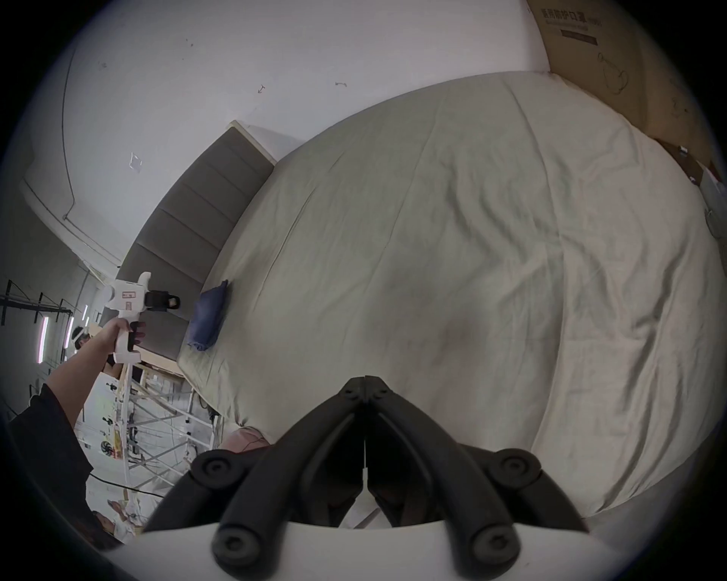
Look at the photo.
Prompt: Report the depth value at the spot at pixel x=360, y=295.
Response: Depth: 28 cm.

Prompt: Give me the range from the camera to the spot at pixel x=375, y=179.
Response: Depth: 39 cm.

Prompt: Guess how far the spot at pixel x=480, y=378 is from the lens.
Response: Close to 17 cm.

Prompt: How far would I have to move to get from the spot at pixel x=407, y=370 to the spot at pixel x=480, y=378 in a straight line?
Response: approx 7 cm

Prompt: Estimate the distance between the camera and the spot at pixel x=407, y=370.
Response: It's about 21 cm away.

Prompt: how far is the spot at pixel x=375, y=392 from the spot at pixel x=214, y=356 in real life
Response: I get 51 cm.

